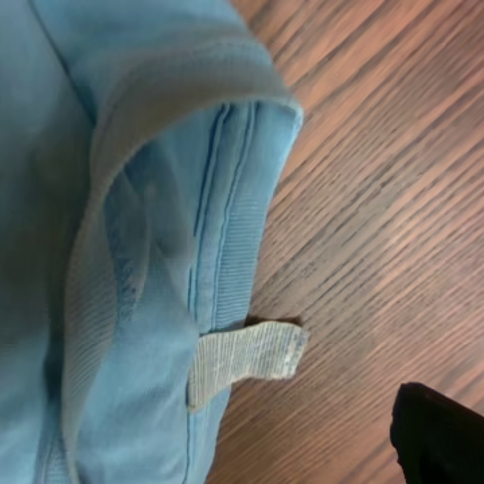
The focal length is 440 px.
[request] My camera shows the blue fabric seen at <20, 149>; should I move up or down in this frame to point straight at it?
[reply] up
[request] What distance is the blue fabric seen at <20, 149> from the camera at?
[reply] 108 millimetres
[request] Estimate how far the blue fabric seen at <20, 149> sits to the left or right of the gripper tips.
[reply] left 40 millimetres
